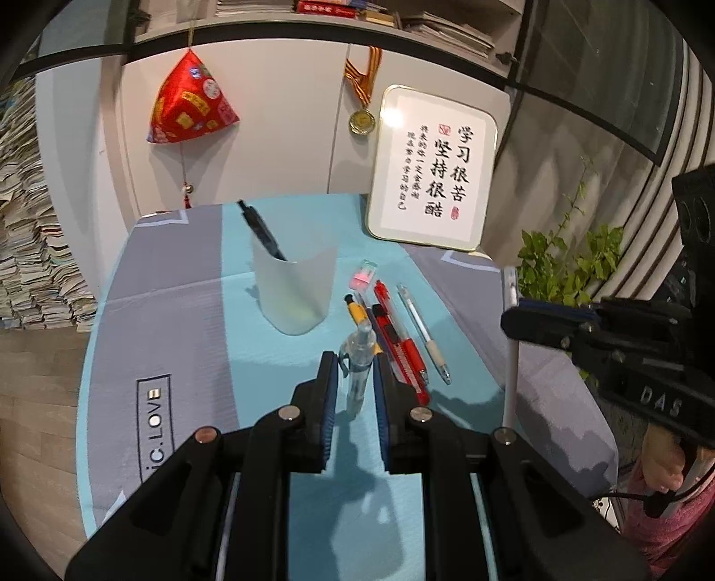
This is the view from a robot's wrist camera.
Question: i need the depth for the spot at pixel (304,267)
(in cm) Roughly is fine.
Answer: I'd estimate 20 centimetres.

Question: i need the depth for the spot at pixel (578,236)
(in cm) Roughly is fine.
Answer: I'd estimate 58 centimetres.

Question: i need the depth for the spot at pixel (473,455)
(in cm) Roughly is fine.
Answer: I'd estimate 6 centimetres.

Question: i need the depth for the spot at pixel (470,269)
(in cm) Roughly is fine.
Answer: I'd estimate 39 centimetres.

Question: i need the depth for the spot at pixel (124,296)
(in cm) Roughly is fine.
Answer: I'd estimate 24 centimetres.

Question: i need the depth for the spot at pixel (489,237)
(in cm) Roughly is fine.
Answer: I'd estimate 94 centimetres.

